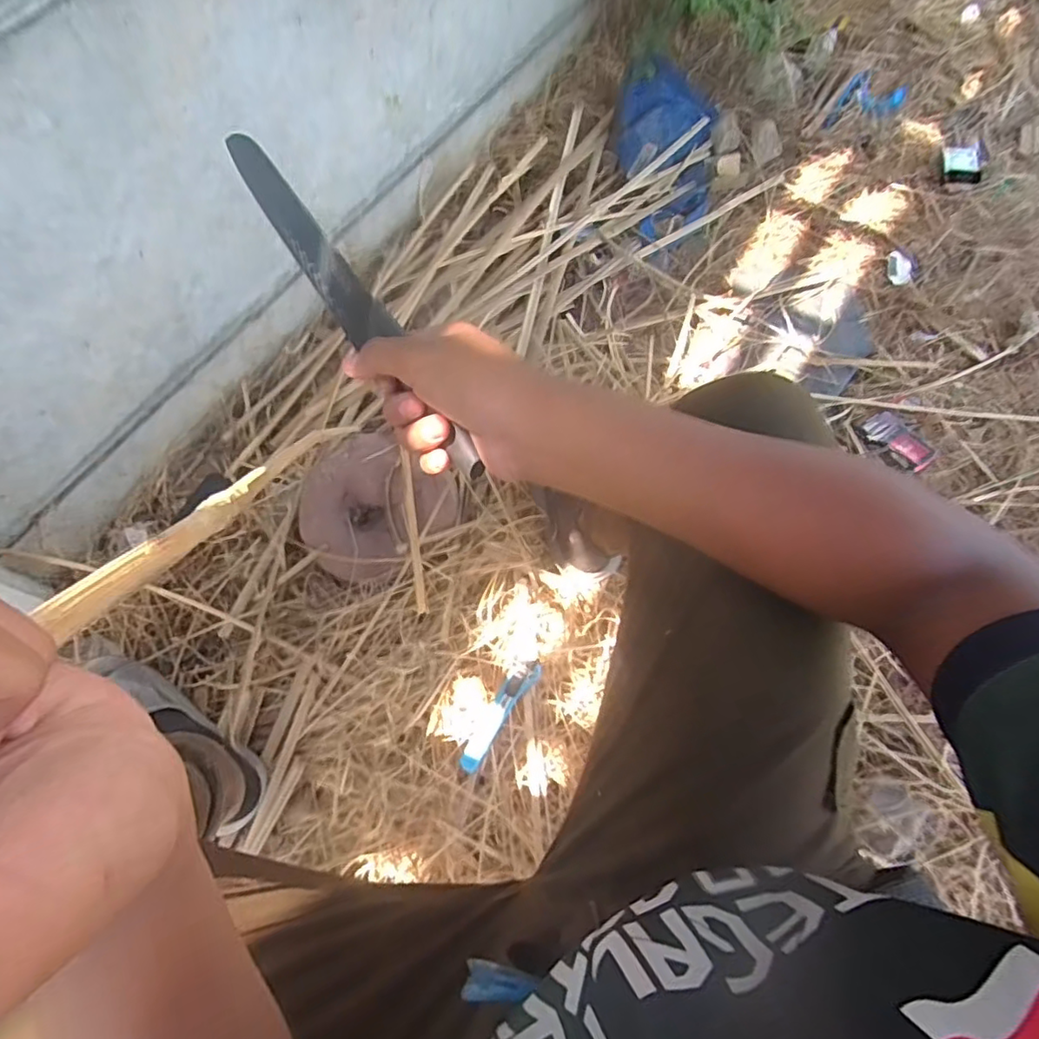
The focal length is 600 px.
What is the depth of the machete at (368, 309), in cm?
38.0
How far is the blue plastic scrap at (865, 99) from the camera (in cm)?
118.2
